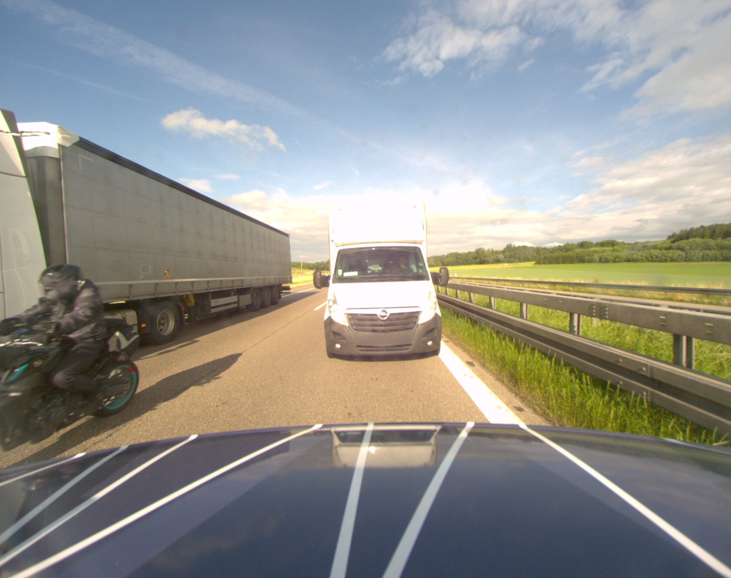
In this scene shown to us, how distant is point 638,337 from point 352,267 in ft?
15.3

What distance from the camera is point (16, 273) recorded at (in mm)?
4165

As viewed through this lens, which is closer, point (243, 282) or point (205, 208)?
point (205, 208)

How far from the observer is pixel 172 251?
7239 millimetres

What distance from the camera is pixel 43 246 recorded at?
4.55 metres

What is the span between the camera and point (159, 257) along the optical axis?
22.3 ft

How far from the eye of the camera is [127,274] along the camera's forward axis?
19.3 feet

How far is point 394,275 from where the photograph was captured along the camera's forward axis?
6.63 meters

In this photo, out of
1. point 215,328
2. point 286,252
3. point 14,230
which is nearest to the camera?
point 14,230

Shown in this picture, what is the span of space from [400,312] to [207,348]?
4.97m

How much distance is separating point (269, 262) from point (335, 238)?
31.1ft

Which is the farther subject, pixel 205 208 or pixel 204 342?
pixel 205 208

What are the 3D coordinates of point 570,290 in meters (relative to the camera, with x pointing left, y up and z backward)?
(-16.55, -0.08, -23.51)

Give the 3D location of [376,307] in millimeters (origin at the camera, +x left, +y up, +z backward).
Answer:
(-186, -300, -4813)

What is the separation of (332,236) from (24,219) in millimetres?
4821

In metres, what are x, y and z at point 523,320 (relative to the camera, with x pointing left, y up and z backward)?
(-2.69, -0.52, -4.99)

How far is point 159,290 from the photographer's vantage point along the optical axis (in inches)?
267

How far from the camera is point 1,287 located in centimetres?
400

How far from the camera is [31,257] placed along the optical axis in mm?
4306

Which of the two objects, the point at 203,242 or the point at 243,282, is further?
the point at 243,282

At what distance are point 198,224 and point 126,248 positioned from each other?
8.64ft

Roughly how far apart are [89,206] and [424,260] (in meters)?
6.49

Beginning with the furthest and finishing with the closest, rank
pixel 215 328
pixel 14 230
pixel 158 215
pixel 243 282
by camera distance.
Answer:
pixel 243 282
pixel 215 328
pixel 158 215
pixel 14 230
